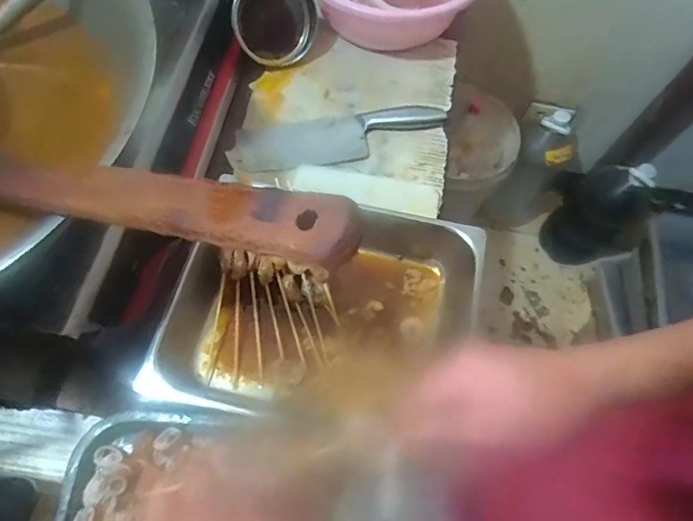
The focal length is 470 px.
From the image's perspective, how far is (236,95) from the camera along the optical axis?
0.694 meters

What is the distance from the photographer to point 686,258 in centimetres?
110.9

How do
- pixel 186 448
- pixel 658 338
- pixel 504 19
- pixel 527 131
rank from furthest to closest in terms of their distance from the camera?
pixel 527 131 → pixel 504 19 → pixel 186 448 → pixel 658 338

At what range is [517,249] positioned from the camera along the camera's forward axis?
1495mm

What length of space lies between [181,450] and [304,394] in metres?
0.135

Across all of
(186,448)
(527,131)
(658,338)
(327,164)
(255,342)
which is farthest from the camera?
(527,131)

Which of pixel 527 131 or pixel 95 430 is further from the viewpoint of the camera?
pixel 527 131

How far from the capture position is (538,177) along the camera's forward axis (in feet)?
4.459

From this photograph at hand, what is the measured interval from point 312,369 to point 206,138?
14.03 inches

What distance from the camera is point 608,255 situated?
1550 millimetres

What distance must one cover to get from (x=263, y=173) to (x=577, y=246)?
4.142 feet

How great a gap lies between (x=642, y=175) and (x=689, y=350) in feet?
3.163

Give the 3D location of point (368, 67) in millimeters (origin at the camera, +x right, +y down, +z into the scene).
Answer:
(34, -295, 725)

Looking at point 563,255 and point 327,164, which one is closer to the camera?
point 327,164

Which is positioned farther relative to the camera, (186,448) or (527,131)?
(527,131)

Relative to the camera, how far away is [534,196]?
141.9cm

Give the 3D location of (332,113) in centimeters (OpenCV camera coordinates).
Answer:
(-2.0, -21.8, 70.4)

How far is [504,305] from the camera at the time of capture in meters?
1.388

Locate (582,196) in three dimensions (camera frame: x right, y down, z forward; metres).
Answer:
(0.722, -0.197, 1.449)

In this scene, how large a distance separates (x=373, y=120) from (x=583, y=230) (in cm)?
111.5

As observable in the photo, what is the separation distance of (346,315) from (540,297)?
1.035 meters

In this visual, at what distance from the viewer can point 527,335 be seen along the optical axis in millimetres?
1349

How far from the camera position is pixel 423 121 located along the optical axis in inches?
27.61
